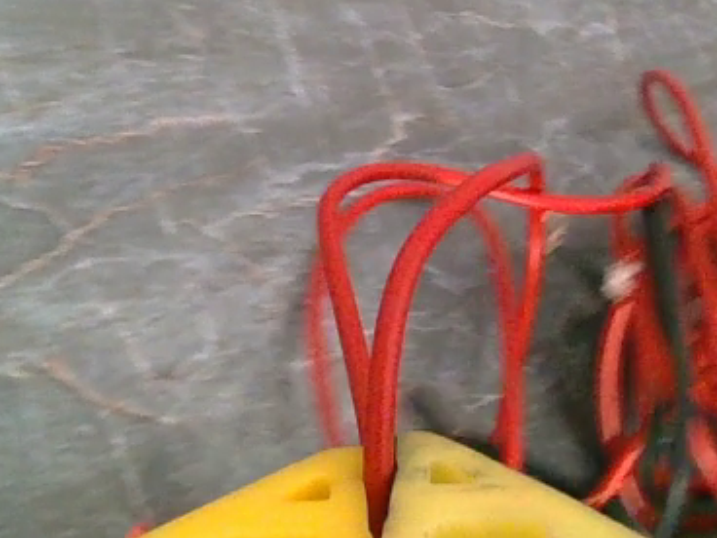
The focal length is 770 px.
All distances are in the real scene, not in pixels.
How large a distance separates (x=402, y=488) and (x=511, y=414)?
8.9cm

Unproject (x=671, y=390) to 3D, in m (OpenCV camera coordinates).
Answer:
(0.061, 0.024, 0.150)

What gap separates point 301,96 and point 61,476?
0.09 meters

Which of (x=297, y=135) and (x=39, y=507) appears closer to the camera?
(x=39, y=507)

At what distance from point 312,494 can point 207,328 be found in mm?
65

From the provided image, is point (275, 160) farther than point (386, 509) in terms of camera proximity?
Yes

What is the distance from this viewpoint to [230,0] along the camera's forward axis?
160 mm

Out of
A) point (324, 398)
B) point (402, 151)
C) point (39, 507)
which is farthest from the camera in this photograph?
point (402, 151)

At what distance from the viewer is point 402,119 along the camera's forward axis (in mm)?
174

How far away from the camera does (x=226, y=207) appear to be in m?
0.15

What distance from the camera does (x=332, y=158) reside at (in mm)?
163

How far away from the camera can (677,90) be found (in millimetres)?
220

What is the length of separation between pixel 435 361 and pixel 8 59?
10.1 centimetres

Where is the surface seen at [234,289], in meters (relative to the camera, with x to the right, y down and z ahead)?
(-0.023, 0.004, 0.146)

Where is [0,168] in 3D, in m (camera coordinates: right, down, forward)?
(-0.061, -0.017, 0.131)

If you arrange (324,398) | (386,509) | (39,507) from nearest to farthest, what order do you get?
(386,509), (39,507), (324,398)

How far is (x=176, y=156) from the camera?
0.480ft

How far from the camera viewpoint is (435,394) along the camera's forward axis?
16.1cm

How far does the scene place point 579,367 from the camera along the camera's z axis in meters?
0.18

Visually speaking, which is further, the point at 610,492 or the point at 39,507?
the point at 610,492

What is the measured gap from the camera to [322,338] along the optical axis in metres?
0.15

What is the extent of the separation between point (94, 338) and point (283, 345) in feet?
0.11

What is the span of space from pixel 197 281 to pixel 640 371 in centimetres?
9.0
